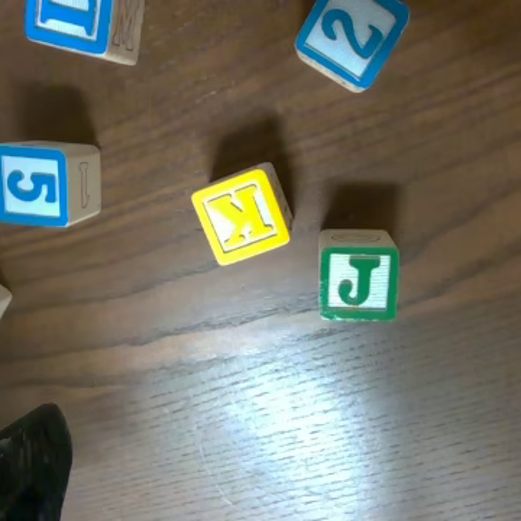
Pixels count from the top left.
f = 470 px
the cube located at (240, 204) forward offset from the jaw tips along the gripper's pointing direction: 0.10 metres.
the cube located at (240, 204) L/R of the fingertips: Left.
